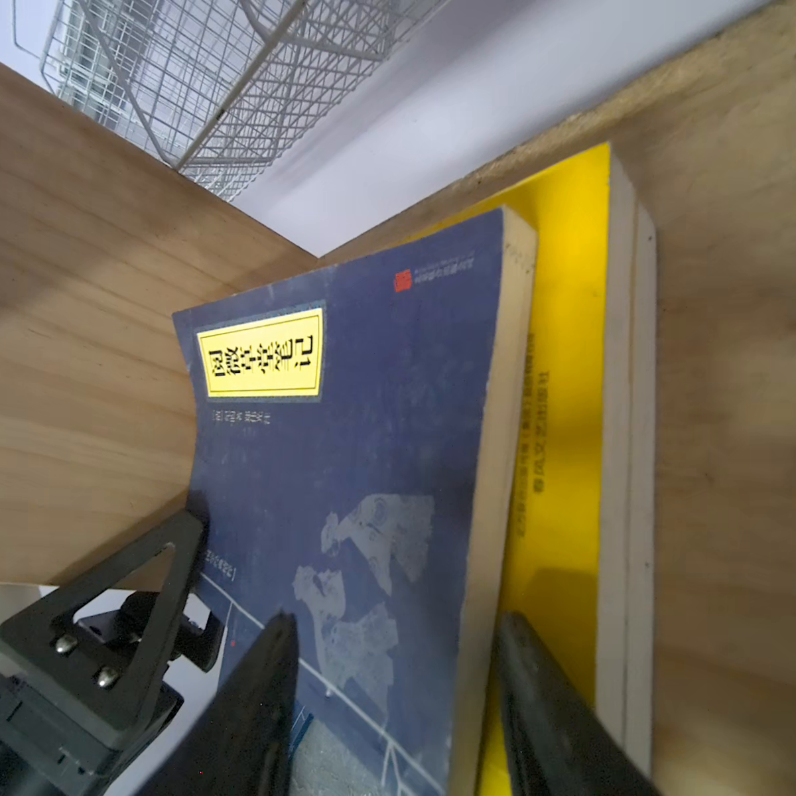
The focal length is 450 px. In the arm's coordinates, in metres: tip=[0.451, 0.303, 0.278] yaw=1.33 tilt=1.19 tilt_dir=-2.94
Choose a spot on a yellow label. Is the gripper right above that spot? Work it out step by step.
Yellow label: at (262, 355)
Where the gripper would land: (424, 639)
Offset right in the picture ≈ -0.069 m
Offset up in the picture ≈ 0.097 m
Picture right, in the arm's axes = (cos(yaw), sin(yaw)) = (cos(1.33), sin(1.33)) = (0.238, 0.971)
Picture up, in the arm's axes = (-sin(yaw), cos(yaw)) = (-0.971, 0.238)
Move = offset right × picture right + offset up × picture up = -0.069 × (0.238, 0.971) + 0.097 × (-0.971, 0.238) = (-0.111, -0.044) m
New position = tip + move = (0.451, 0.303) + (-0.111, -0.044) = (0.340, 0.259) m
Distance to move = √((-0.111)² + (-0.044)²) = 0.119 m
Lined up (within 0.02 m)? 0.119 ≥ 0.02, so no
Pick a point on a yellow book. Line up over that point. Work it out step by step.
Yellow book: at (568, 345)
Where the gripper would land: (424, 639)
Offset right in the picture ≈ 0.044 m
Offset up in the picture ≈ 0.055 m
Picture right, in the arm's axes = (cos(yaw), sin(yaw)) = (cos(1.33), sin(1.33)) = (0.238, 0.971)
Picture up, in the arm's axes = (-sin(yaw), cos(yaw)) = (-0.971, 0.238)
Move = offset right × picture right + offset up × picture up = 0.044 × (0.238, 0.971) + 0.055 × (-0.971, 0.238) = (-0.043, 0.056) m
New position = tip + move = (0.451, 0.303) + (-0.043, 0.056) = (0.408, 0.359) m
Distance to move = √((-0.043)² + 0.056²) = 0.071 m
Lined up before moving (within 0.02 m)? 0.071 ≥ 0.02, so no
